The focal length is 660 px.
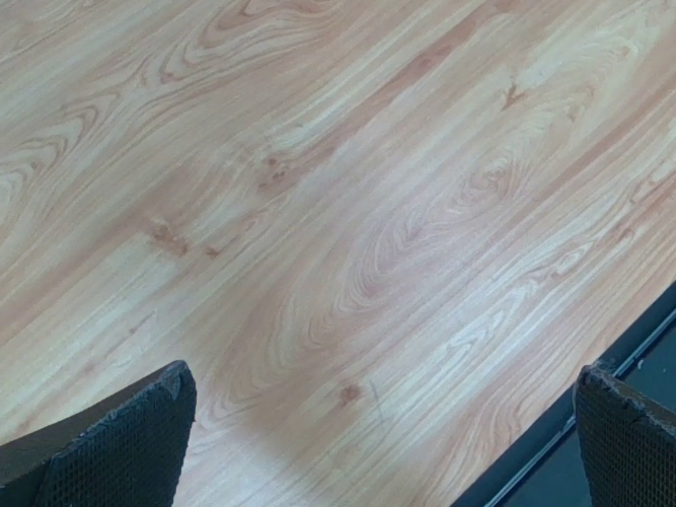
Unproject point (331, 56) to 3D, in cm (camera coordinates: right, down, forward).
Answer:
(-0.3, -14.6, 50.1)

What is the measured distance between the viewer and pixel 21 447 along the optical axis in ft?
0.327

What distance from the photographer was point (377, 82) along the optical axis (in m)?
0.504

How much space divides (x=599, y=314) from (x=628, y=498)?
0.434 metres

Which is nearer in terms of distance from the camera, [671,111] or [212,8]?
[212,8]

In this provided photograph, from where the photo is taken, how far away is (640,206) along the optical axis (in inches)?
20.73

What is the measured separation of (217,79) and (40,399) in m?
0.252

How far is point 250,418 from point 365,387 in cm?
8.5

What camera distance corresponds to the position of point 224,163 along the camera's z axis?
48.2 cm

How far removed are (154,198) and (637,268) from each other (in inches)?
14.90

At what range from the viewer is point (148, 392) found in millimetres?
125

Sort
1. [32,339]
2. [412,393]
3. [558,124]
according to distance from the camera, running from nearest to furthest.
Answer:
[32,339], [412,393], [558,124]

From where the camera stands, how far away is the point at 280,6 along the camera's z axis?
1.637 feet

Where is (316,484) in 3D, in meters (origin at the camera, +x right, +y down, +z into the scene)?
(-0.015, 0.167, 0.468)

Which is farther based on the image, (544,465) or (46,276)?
(544,465)

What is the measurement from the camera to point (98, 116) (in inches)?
18.61

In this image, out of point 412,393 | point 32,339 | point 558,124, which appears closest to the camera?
point 32,339

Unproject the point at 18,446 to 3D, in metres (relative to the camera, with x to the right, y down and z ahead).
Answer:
(-0.046, 0.028, 0.096)

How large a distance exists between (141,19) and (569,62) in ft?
1.073

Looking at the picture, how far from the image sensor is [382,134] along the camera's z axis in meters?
0.501

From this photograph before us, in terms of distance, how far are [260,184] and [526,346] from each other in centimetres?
23.6

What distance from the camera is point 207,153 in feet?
1.577

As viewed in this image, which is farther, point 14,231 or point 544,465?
point 544,465
